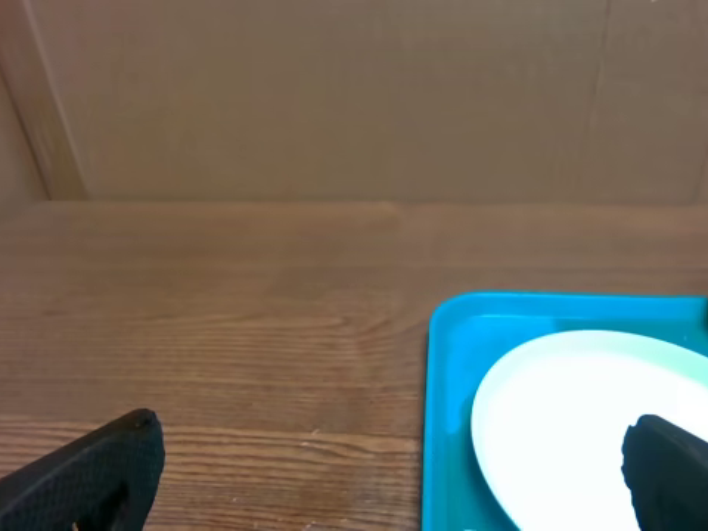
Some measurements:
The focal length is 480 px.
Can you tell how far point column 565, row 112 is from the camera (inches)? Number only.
20.9

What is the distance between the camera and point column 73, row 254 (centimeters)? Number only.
53.6

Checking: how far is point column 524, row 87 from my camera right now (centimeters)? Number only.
52.6

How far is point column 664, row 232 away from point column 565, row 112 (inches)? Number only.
6.8

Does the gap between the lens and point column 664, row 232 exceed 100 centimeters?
No.

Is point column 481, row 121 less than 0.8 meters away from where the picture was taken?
Yes.

